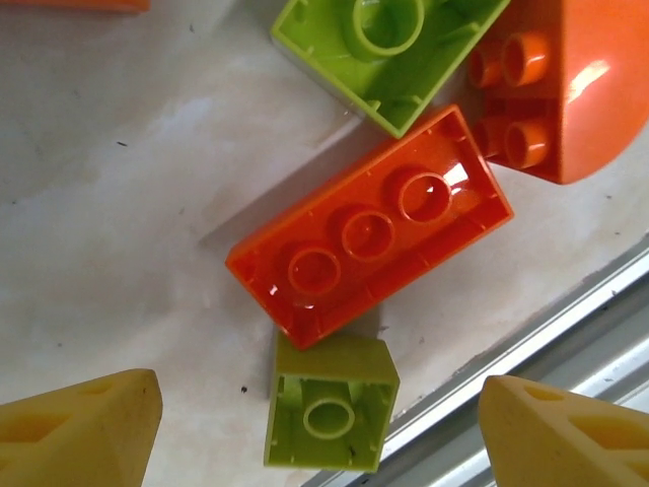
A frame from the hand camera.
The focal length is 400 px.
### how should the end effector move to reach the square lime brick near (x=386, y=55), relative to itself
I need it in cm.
Move 1.2 cm right, 7.2 cm up and 1.5 cm forward.

